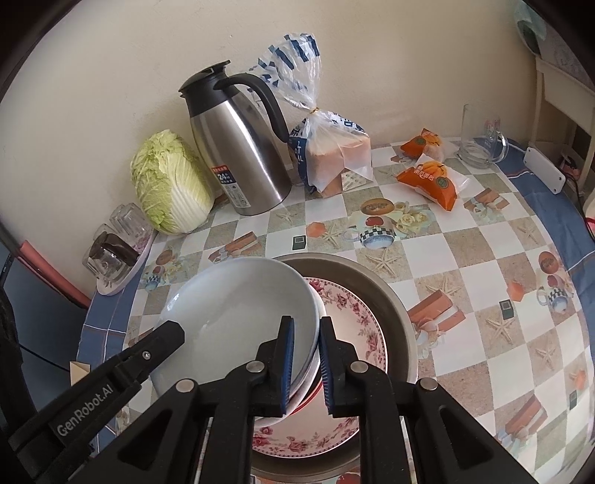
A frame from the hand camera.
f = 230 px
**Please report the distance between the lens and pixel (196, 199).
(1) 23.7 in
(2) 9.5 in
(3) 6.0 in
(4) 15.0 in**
(4) 15.0 in

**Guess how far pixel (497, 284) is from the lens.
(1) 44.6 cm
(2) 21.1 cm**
(2) 21.1 cm

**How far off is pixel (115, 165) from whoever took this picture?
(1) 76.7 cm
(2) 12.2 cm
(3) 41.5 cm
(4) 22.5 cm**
(3) 41.5 cm

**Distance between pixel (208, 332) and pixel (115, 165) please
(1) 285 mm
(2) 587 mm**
(2) 587 mm

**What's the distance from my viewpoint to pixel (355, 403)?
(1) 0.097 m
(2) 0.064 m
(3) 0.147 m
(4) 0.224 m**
(2) 0.064 m

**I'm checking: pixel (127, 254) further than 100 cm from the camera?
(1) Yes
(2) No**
(2) No

